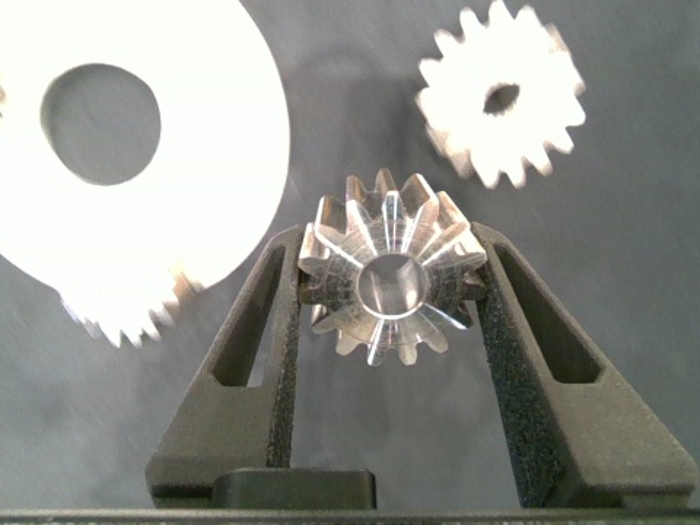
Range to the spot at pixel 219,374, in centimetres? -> Somewhere near 7.9 cm.
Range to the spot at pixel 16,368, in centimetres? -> Somewhere near 21.3 cm.
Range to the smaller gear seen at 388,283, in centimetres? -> Somewhere near 10.7 cm.
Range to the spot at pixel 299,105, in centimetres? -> Somewhere near 17.6 cm.
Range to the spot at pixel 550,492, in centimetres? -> Somewhere near 7.1 cm.
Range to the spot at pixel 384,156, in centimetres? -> Somewhere near 18.2 cm.
